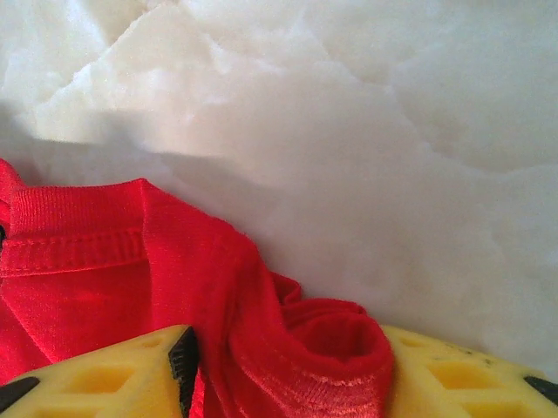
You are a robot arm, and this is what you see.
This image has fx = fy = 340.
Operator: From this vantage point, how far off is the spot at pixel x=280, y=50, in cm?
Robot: 9.1 cm.
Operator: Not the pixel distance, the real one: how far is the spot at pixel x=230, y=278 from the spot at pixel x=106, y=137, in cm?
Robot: 7.7 cm.
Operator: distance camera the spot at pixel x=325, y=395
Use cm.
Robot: 6.7 cm.
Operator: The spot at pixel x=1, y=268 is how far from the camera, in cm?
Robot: 9.3 cm.
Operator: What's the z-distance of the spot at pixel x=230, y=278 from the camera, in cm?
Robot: 8.5 cm.
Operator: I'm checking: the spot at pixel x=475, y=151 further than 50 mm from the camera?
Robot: Yep.
